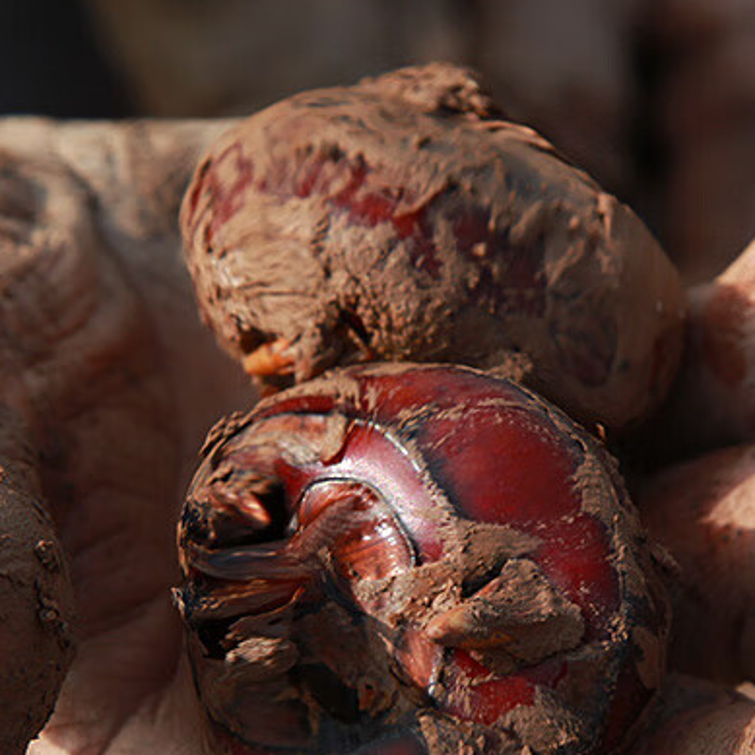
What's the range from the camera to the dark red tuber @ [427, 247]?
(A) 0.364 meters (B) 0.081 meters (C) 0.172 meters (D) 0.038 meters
C
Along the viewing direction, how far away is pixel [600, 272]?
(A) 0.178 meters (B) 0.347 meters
A
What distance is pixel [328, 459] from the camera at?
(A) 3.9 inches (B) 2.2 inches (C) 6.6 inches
C
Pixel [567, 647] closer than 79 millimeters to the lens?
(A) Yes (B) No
B
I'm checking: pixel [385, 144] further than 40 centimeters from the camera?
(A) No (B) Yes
A
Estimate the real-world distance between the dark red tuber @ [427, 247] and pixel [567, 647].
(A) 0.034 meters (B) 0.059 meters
A
